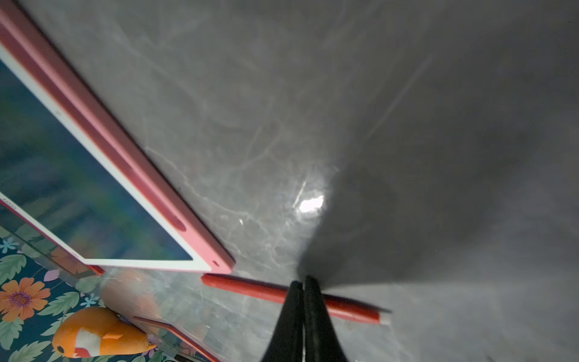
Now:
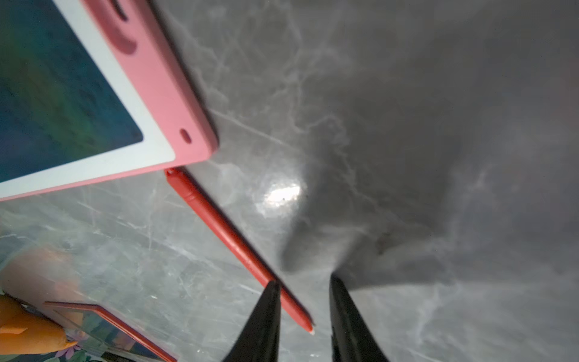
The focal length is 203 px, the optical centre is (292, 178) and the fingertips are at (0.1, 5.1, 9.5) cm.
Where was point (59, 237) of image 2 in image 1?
[144, 285]
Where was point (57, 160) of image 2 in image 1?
[144, 257]
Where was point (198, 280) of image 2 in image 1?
[237, 323]
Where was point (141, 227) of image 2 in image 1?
[195, 289]
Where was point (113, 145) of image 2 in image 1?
[176, 258]
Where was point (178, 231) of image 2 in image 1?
[219, 296]
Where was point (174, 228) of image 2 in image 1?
[216, 294]
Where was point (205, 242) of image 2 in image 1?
[237, 304]
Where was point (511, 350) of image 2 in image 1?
out of view
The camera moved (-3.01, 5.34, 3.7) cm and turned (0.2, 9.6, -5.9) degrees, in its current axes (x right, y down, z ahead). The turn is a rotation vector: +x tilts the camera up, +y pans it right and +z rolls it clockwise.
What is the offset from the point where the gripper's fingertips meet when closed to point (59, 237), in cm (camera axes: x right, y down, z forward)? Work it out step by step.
In image 1: (144, 285)
Lens distortion: small, but non-square pixels can throw off triangulation
Depth: about 17.1 cm
Right of the camera: about -19.7 cm
Down from the camera: about 4.6 cm
From the fingertips = (right, down, depth) - fingertips = (-19.7, 4.6, 17.1) - (0.1, 5.1, 9.5) = (-19.8, -0.5, 7.6) cm
Between the fingers? no
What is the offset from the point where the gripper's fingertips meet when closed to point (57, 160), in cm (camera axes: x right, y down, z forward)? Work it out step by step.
In image 1: (144, 257)
Lens distortion: small, but non-square pixels can throw off triangulation
Depth: about 10.3 cm
Right of the camera = (x - centre x) * depth / focal length = (57 - 292) * 10.3 / 203 = -11.9 cm
Down from the camera = (y - centre y) * depth / focal length = (160 - 178) * 10.3 / 203 = -0.9 cm
From the fingertips = (right, down, depth) - fingertips = (-11.9, -0.9, 10.3) - (0.1, 5.1, 9.5) = (-12.0, -6.0, 0.8) cm
Between the fingers? no
